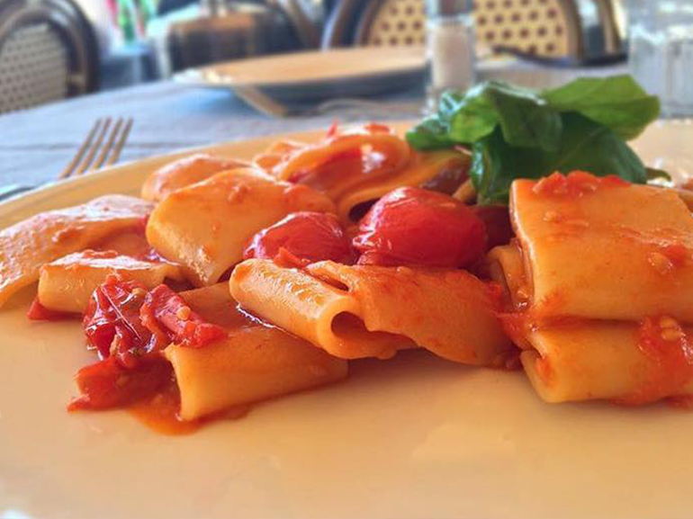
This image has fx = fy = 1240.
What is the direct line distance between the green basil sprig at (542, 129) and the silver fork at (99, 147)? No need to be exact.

approx 9 inches

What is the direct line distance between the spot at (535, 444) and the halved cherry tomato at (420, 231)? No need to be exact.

approx 3 inches

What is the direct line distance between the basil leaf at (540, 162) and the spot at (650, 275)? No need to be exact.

approx 3 inches

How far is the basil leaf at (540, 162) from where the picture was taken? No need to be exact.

14 inches or so.

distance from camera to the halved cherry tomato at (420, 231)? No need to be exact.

Roughly 12 inches.

